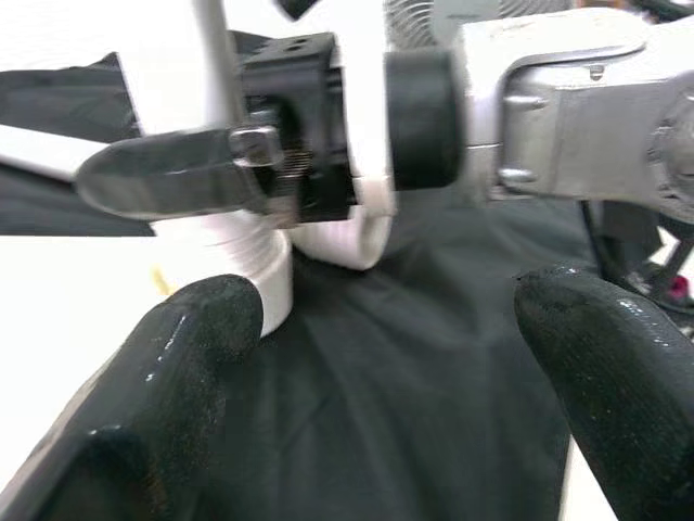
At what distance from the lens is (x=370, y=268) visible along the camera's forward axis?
223mm

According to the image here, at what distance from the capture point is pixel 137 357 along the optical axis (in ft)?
0.209

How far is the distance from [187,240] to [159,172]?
40 millimetres

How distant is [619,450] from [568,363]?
0.017 metres

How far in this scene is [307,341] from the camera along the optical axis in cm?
18.4

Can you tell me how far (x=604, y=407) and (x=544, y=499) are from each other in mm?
86

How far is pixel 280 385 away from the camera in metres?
0.165

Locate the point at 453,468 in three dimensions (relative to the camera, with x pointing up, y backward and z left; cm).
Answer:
(-6.8, -14.3, -3.4)

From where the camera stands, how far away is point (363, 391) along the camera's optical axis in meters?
0.165

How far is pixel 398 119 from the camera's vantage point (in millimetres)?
117

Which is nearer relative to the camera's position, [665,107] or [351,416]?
[665,107]

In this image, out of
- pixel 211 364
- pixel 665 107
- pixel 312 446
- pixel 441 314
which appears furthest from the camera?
pixel 441 314

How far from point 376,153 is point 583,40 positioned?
59 millimetres

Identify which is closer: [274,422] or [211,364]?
[211,364]

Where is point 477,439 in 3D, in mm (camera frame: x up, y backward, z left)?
(-61, -151, -44)

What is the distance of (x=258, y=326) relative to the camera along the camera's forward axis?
0.326 feet

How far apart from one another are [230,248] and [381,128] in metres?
0.071

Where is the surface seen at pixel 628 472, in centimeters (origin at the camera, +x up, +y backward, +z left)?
(-3.0, -6.3, -4.0)

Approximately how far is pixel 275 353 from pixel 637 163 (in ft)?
0.451

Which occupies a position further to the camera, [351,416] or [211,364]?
[351,416]

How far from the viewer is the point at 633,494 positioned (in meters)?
0.062

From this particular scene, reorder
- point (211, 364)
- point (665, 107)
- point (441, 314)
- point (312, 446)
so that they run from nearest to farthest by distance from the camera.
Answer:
point (211, 364)
point (665, 107)
point (312, 446)
point (441, 314)

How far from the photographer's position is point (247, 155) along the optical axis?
11.1cm
